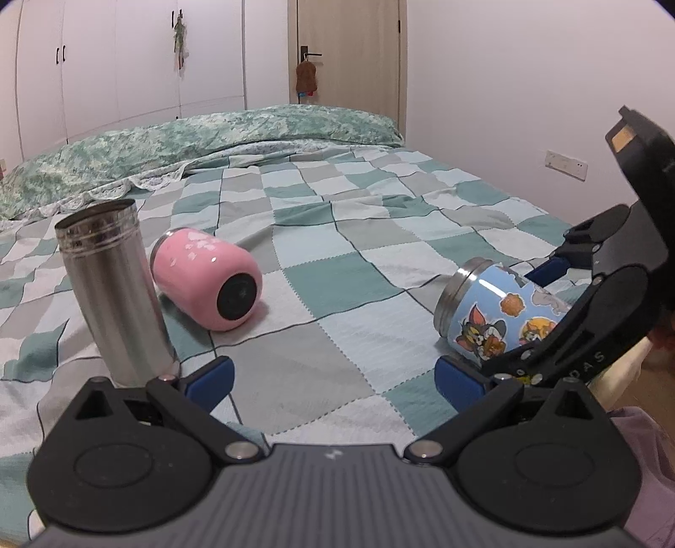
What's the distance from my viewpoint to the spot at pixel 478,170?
Approximately 1.822 m.
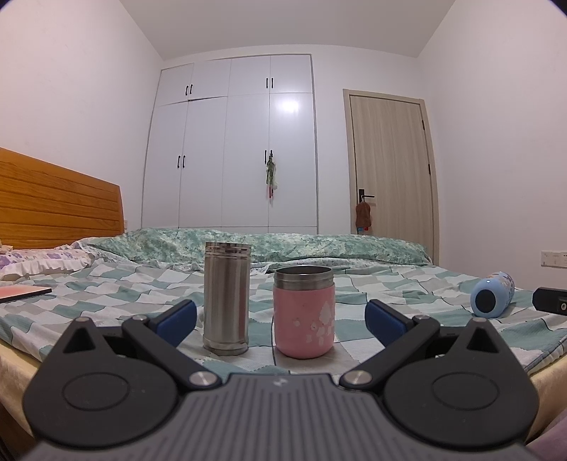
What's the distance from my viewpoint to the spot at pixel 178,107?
Approximately 2.489 m.
